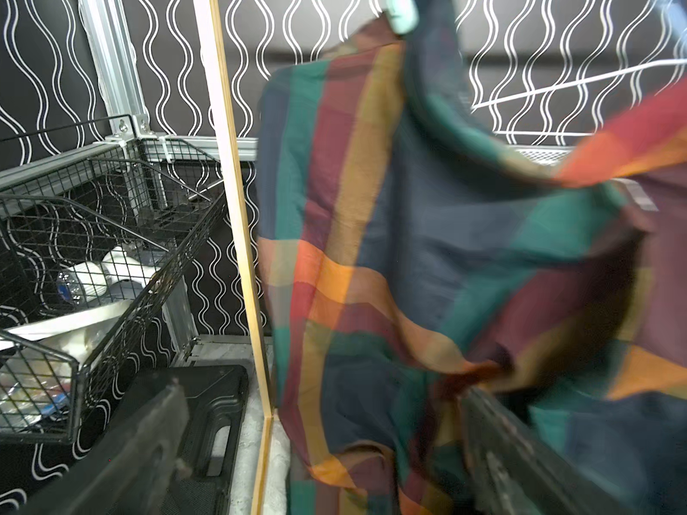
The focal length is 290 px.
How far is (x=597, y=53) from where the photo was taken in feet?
1.422

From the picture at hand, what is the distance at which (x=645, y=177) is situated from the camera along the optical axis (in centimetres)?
15.3

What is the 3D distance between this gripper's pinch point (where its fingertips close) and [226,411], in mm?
417

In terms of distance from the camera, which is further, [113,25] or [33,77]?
[113,25]

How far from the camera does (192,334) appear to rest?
2.076 ft

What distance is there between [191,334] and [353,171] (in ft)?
1.897

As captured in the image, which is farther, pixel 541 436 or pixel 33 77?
pixel 33 77

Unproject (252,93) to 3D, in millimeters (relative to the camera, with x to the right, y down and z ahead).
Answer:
(-146, -245, 439)

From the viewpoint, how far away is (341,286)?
0.278m

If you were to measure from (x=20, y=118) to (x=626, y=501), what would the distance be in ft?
1.963

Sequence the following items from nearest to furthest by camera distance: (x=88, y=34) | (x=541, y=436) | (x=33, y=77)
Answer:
(x=541, y=436) < (x=33, y=77) < (x=88, y=34)

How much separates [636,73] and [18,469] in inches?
35.83

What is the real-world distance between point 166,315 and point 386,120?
57.1 cm

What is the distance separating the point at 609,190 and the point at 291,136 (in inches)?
8.10

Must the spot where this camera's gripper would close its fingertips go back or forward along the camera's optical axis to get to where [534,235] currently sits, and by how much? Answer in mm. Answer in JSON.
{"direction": "forward", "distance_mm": 88}

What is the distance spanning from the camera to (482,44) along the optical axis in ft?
1.369

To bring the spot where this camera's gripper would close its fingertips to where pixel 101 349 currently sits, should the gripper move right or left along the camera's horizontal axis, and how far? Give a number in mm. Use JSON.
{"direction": "left", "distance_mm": 175}

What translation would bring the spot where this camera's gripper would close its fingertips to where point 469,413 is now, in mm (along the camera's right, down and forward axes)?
(46, 0, 0)

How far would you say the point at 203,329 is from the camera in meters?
0.646

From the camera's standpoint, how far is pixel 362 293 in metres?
0.275

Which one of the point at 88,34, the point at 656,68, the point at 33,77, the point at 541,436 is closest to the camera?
the point at 541,436

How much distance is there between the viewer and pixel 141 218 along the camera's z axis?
391 millimetres

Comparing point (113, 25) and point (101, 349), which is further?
point (113, 25)

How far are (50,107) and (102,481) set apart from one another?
1.459 feet

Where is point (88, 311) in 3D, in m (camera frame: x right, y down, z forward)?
(-0.200, 0.040, 0.214)

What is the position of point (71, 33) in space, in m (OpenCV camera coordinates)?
(-0.343, -0.264, 0.326)

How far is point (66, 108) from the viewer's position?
330mm
